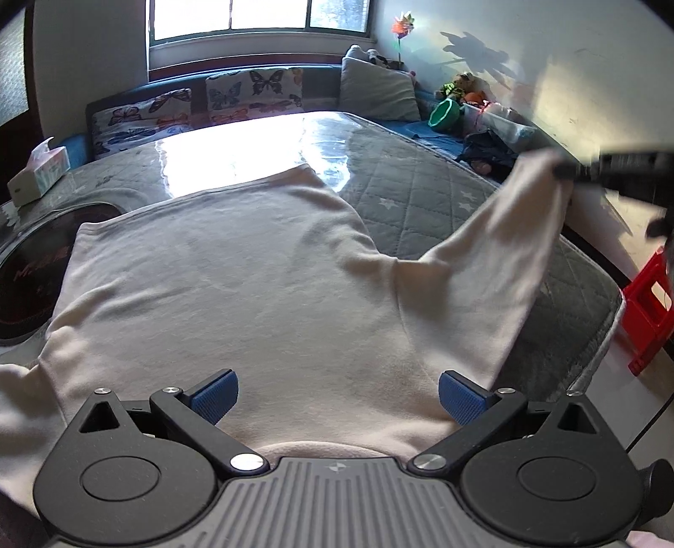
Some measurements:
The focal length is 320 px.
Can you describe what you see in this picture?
A cream long-sleeved garment is spread out on a grey quilted surface, with a dark gripper pulling one sleeve up at the right, and cushions, a window and a bin of toys in the background.
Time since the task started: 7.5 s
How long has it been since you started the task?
It has been 7.5 seconds since the task started.
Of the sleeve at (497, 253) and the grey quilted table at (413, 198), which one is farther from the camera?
grey quilted table
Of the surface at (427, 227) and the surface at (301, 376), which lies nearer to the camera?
surface at (301, 376)
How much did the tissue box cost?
Can't tell from the photo.
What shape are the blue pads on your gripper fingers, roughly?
They look roughly rectangular.
